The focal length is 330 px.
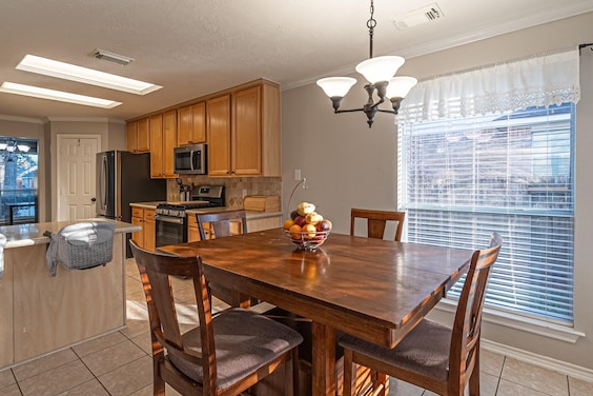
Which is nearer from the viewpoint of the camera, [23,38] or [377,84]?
[377,84]

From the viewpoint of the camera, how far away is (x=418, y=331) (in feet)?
4.75

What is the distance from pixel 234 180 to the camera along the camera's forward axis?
178 inches

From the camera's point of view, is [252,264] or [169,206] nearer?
[252,264]

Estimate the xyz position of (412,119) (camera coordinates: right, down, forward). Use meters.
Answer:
(0.98, -0.66, 2.72)

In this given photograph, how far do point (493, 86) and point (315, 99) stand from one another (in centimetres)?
169

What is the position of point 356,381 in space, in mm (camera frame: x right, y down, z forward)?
(290, 874, 1582)

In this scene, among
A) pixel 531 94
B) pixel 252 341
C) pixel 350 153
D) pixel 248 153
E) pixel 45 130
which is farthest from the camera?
pixel 45 130

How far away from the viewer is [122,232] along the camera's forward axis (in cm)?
263

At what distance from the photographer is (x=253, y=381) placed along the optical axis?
1.28 metres

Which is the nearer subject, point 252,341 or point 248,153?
point 252,341

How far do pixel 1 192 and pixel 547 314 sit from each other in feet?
28.8

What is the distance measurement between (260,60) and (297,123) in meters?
0.86

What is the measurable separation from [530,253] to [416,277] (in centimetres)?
154

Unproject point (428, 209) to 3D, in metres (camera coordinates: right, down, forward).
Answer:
(1.12, 0.09, 2.77)

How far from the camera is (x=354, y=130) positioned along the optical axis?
3151 mm

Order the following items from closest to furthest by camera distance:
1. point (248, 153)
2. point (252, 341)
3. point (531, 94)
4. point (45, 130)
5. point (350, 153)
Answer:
point (252, 341) → point (531, 94) → point (350, 153) → point (248, 153) → point (45, 130)

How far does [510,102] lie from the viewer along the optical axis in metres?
2.24

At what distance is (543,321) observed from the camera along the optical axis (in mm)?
2244

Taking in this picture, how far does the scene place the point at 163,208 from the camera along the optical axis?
4327mm

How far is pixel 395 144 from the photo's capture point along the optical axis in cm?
288

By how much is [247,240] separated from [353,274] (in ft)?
2.88

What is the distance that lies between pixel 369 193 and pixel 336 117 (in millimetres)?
849
